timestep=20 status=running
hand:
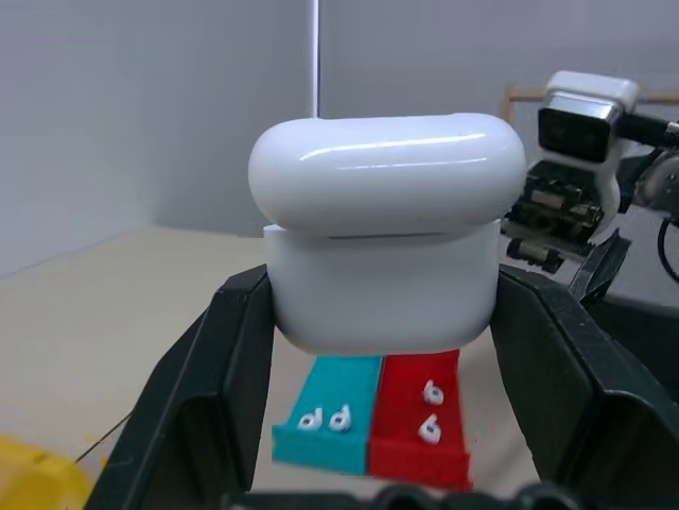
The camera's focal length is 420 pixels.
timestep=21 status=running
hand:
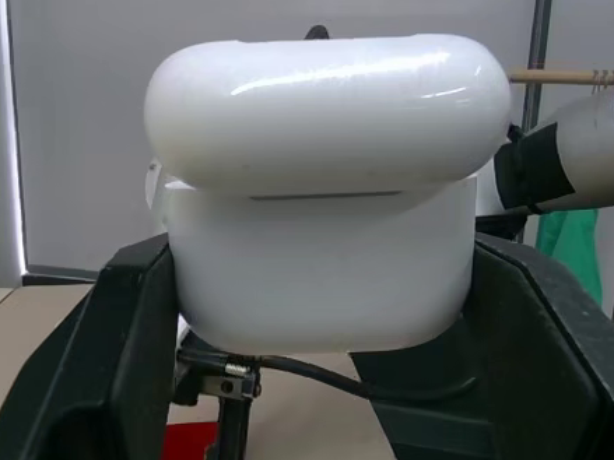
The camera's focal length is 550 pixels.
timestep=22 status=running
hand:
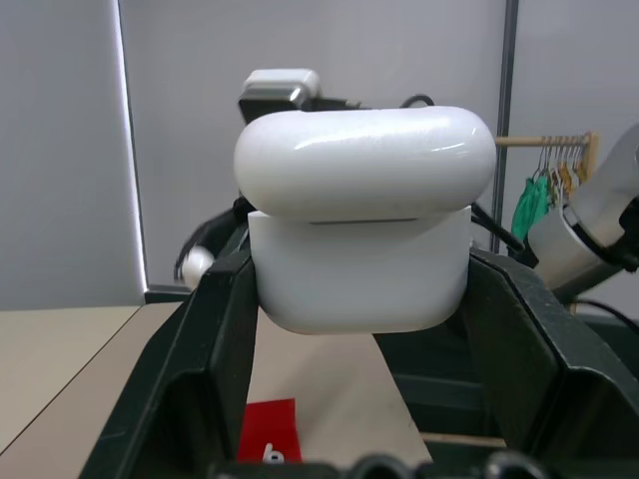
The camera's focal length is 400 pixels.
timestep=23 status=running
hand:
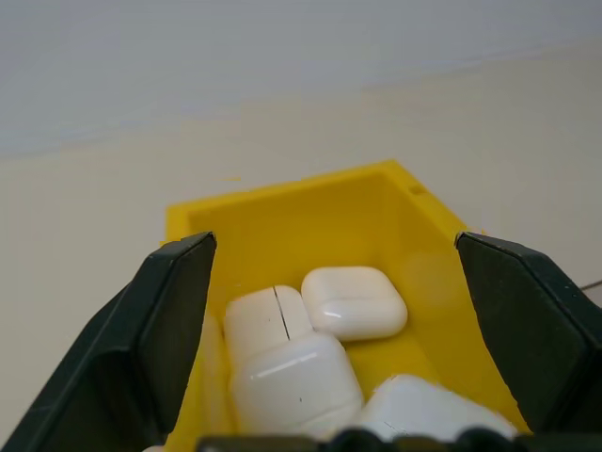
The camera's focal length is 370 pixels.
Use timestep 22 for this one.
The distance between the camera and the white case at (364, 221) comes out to 81 millimetres.
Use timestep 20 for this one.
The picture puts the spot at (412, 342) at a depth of 91 millimetres.
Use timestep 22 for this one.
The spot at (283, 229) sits 86 millimetres from the camera.
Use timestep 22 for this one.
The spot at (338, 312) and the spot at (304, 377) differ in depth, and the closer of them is the spot at (338, 312).
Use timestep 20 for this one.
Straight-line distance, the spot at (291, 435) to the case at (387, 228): 254 millimetres.
